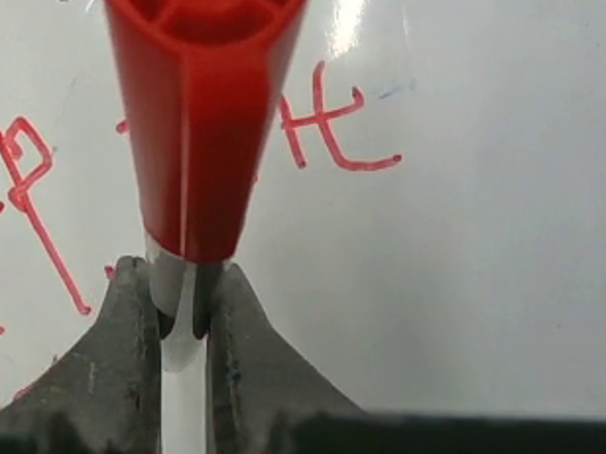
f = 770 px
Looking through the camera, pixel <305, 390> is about 3.5 inches away.
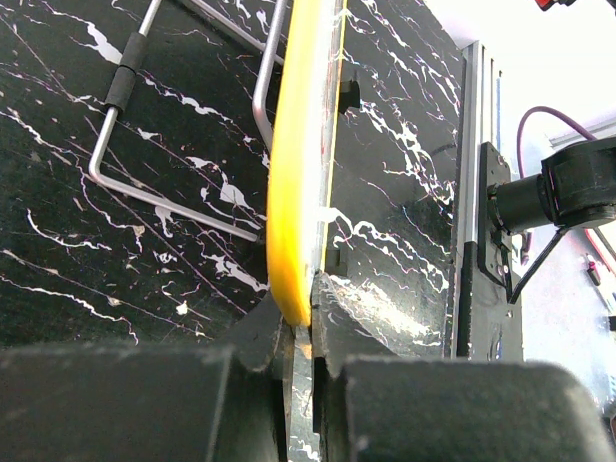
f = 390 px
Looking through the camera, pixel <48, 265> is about 7.0 inches away.
